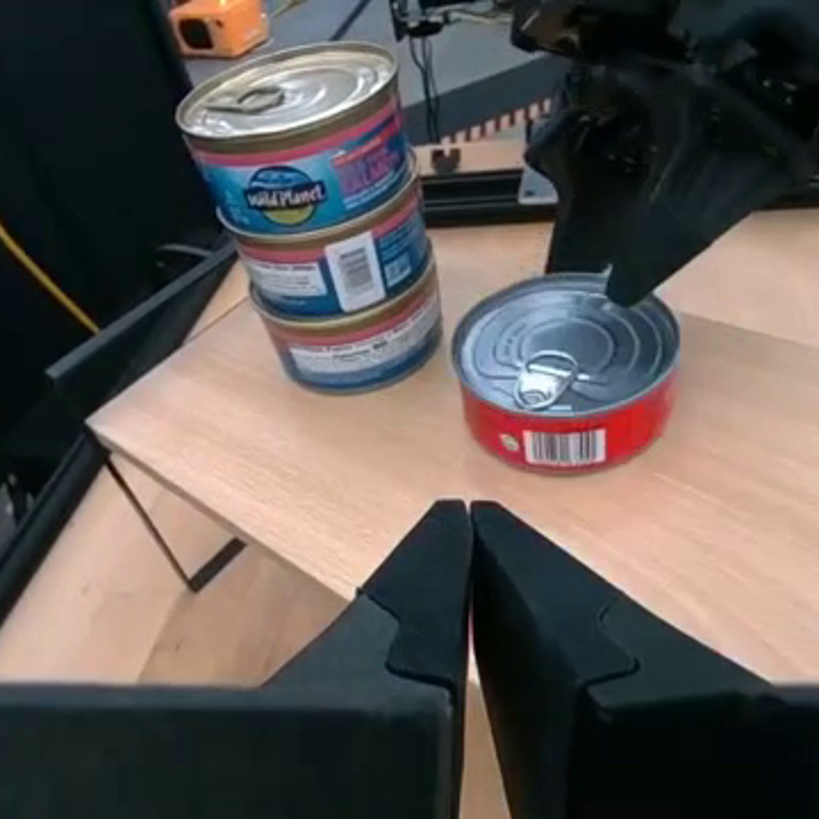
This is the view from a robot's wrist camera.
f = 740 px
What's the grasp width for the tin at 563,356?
Approximately 77 mm.
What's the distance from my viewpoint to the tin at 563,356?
It's about 275 mm away.
